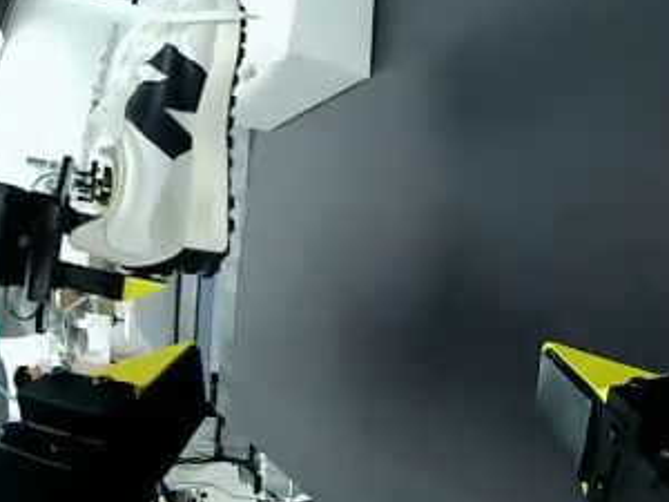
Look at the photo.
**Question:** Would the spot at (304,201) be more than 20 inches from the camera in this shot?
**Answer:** Yes

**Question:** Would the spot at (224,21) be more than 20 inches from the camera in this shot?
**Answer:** No

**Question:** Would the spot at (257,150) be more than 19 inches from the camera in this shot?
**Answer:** Yes

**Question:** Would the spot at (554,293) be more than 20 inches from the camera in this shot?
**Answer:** No

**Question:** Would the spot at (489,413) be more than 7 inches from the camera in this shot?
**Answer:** Yes

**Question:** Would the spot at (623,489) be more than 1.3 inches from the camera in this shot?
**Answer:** Yes

